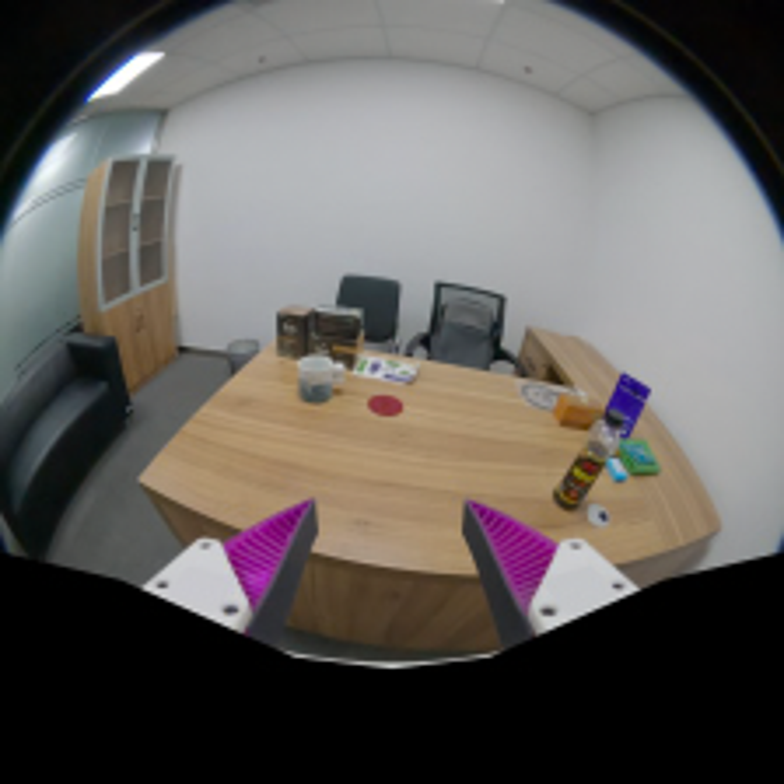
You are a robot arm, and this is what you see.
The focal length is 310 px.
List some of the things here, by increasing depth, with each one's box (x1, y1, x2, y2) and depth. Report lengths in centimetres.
clear plastic bottle: [553, 410, 626, 511]; 44.8 cm
green packet: [620, 438, 662, 476]; 66.8 cm
gray mug: [298, 357, 346, 402]; 70.7 cm
blue box: [606, 374, 651, 438]; 73.1 cm
brown box: [553, 396, 602, 430]; 77.8 cm
red round coaster: [368, 396, 402, 416]; 78.4 cm
brown box: [312, 304, 364, 343]; 85.1 cm
brown box: [276, 304, 312, 357]; 87.8 cm
brown box: [308, 332, 364, 371]; 89.2 cm
black office chair: [406, 284, 525, 374]; 156.6 cm
black office chair: [336, 273, 402, 354]; 180.8 cm
trash bin: [228, 340, 259, 374]; 221.7 cm

